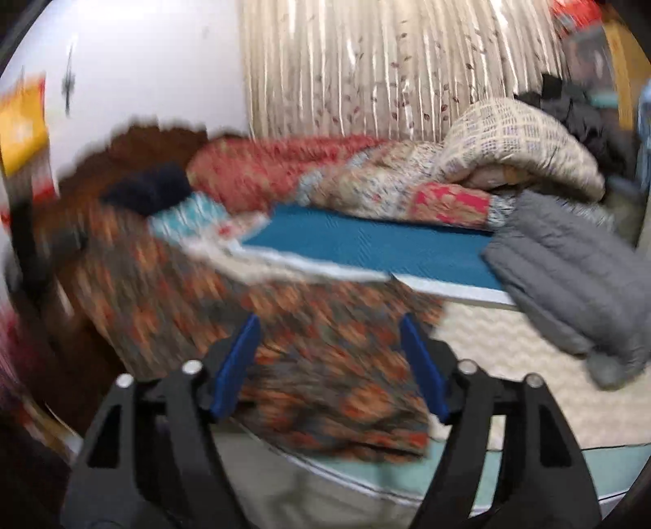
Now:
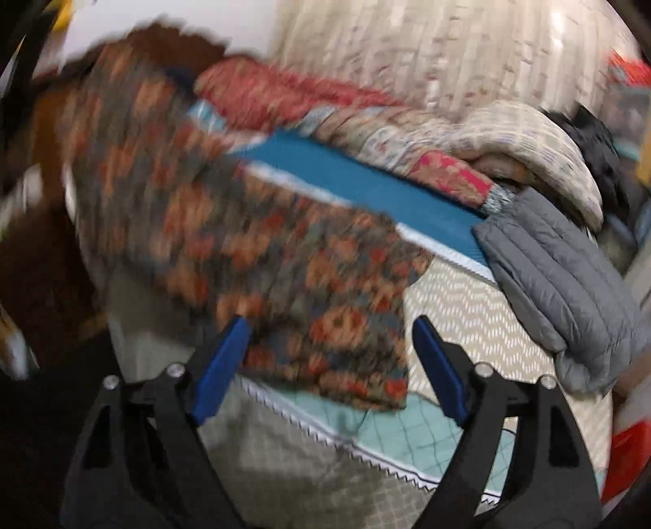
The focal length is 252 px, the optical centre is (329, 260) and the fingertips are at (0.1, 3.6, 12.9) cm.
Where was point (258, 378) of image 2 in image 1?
[301, 455]
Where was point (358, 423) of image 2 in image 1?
[392, 475]
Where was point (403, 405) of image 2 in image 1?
[427, 452]
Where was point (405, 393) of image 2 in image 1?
[427, 441]
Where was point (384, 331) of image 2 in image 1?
[405, 394]
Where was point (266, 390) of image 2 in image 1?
[310, 463]
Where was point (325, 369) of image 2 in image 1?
[355, 434]
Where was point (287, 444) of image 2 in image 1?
[335, 502]
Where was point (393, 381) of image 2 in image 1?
[416, 436]
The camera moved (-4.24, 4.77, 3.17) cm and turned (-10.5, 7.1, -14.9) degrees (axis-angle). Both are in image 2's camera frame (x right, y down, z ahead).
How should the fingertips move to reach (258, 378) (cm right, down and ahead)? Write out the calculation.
Match in image 1: (301, 455)
Lens distortion: too large to triangulate
Estimated depth ≈ 24.1 cm
Right of the camera ≈ -7.6 cm
Down from the camera ≈ 12.7 cm
From the fingertips = (right, down, depth) − fingertips = (-7.6, 12.7, 24.1) − (0.1, 3.6, 12.9) = (-7.7, 9.1, 11.2) cm
If I closed now, would that point be between the fingertips? no
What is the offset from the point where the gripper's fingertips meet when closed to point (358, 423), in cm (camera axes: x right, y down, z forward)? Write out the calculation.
Match in image 1: (392, 475)
Lens distortion: large, but it has little effect on this depth
Corrected for the turn = (392, 475) rotated by (10.5, -7.1, 14.9) degrees = (310, 408)
Parallax in x = 310 − 358 = -48 px
Pixels from centre = 310 − 329 = -19 px
Depth = (focal length × move right − pixels from centre × move ahead) / parallax = (252 × (-4.24) − (-19) × 3.17) / (-48) = (-1068.48 − (-60.23)) / (-48) = -1008.25 / (-48) = 21.0 cm
Right of the camera ≈ 2.9 cm
Down from the camera ≈ 16.1 cm
From the fingertips = (right, down, depth) − fingertips = (2.9, 16.1, 21.0) − (0.1, 3.6, 12.9) = (2.8, 12.5, 8.1) cm
If I closed now, would that point be between the fingertips? no
